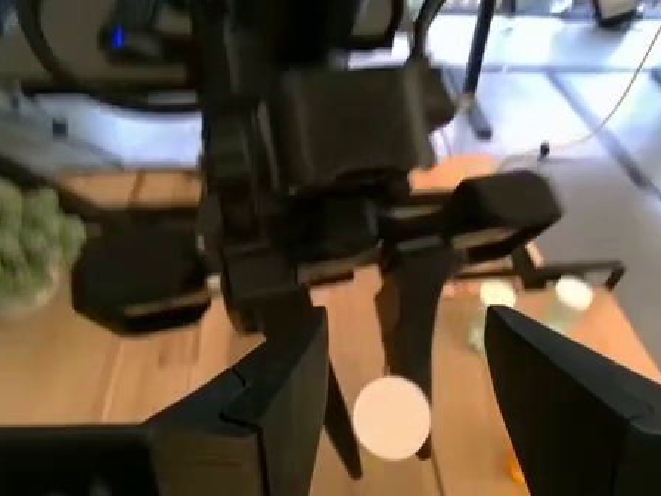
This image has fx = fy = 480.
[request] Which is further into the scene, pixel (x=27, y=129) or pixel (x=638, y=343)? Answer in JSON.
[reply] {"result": "pixel (x=27, y=129)"}
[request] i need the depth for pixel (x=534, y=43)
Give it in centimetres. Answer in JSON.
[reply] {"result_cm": 324.2}
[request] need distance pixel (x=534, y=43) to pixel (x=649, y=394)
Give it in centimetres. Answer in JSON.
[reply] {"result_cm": 377.5}
